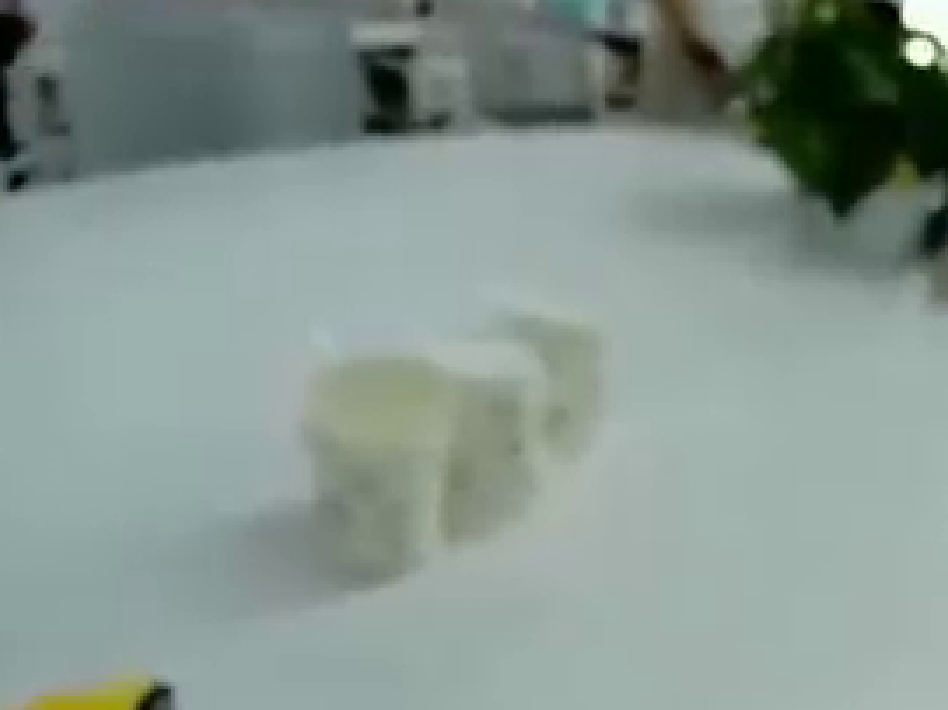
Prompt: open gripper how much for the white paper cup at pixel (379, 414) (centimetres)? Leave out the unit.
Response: 5.7

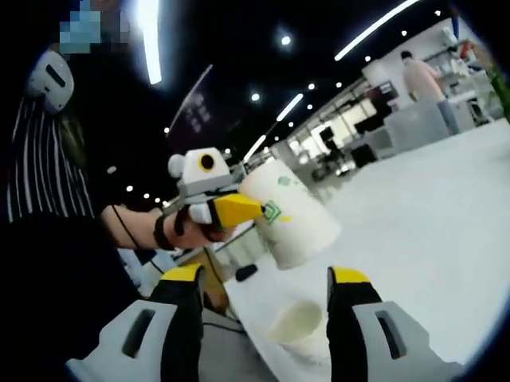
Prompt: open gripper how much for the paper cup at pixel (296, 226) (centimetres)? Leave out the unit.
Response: 5.1

